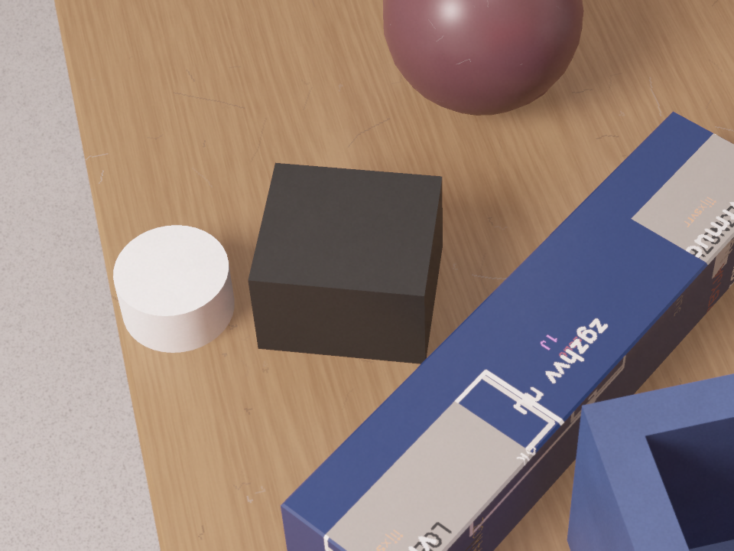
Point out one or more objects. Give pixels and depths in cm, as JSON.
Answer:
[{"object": "block", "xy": [348, 262], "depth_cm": 55.5}]

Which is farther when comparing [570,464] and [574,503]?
[570,464]

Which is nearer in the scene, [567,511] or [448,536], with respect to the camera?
[448,536]

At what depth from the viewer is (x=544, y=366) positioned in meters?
0.531

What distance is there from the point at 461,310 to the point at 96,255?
3.019 feet

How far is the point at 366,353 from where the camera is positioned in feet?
1.884

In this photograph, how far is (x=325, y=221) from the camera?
566 millimetres

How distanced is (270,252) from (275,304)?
17mm

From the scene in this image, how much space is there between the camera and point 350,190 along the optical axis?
0.574 m

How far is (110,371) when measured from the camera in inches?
54.84

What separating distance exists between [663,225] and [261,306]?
0.443 ft

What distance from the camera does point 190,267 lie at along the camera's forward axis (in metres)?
0.577

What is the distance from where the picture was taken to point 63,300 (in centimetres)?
144.0

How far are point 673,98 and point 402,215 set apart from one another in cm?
14.0

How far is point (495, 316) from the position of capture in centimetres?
54.4

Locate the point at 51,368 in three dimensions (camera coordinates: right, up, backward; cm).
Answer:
(-25.8, -7.6, -139.7)

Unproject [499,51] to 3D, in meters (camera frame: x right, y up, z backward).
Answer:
(0.046, 0.078, -0.593)

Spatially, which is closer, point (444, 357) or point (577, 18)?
point (444, 357)
